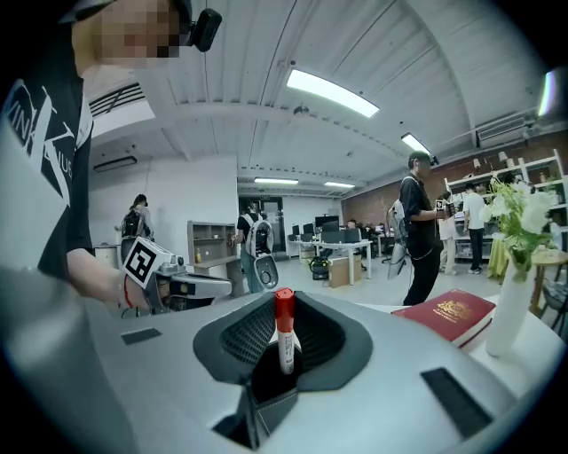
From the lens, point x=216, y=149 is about 238.4 centimetres away.
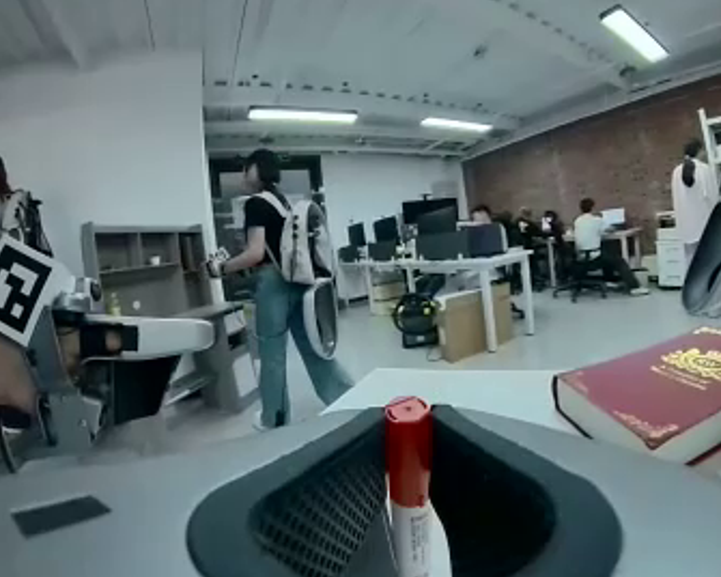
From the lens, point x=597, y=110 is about 333.3 centimetres away.
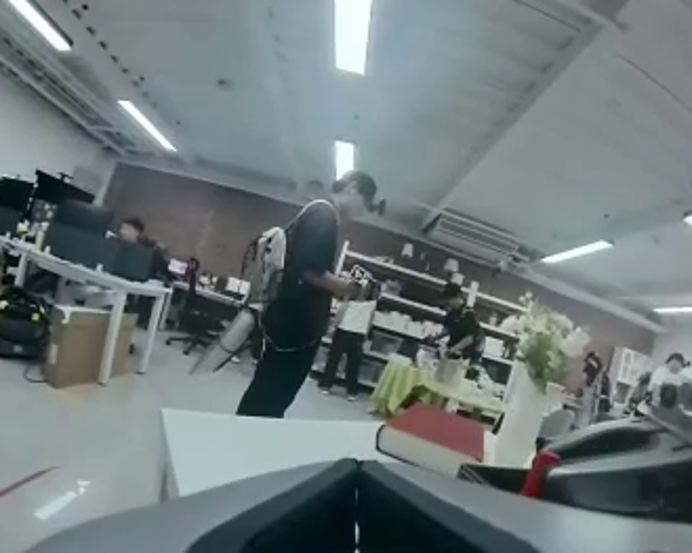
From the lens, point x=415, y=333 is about 428.9 centimetres away.
